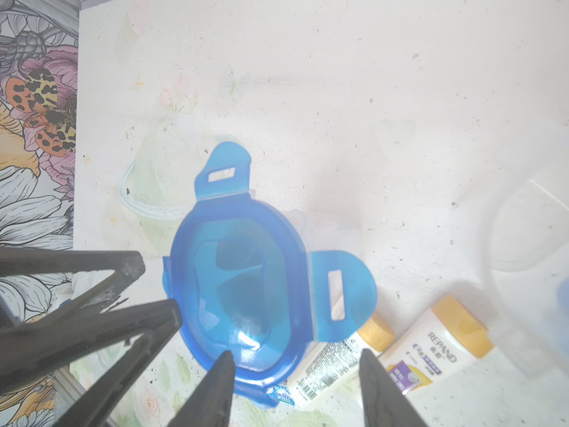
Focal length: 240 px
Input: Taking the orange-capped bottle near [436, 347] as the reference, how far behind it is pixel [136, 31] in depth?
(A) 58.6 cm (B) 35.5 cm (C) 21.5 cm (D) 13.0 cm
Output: C
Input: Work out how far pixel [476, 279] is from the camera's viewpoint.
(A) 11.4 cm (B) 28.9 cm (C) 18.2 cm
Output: C
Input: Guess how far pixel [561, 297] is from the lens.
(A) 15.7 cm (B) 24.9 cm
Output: A
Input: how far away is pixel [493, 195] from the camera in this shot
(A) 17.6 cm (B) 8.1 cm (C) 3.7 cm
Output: A
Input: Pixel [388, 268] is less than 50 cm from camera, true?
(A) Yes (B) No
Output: A
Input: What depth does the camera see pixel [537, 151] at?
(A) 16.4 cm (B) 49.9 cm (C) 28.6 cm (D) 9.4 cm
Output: A
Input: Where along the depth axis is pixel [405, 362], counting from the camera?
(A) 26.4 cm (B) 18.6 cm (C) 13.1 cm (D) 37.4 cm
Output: B
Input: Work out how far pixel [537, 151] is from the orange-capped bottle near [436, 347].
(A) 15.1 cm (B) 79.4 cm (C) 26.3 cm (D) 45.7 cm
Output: A
